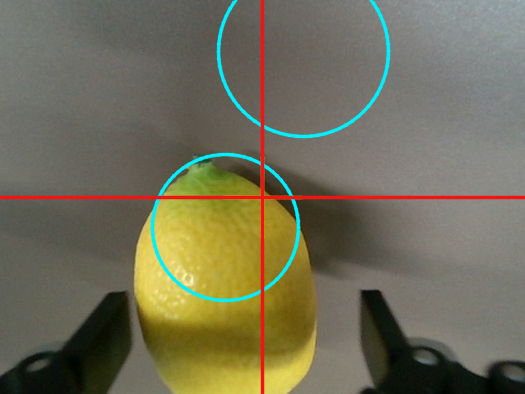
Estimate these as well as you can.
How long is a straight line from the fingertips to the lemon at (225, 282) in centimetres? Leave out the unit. 4.8
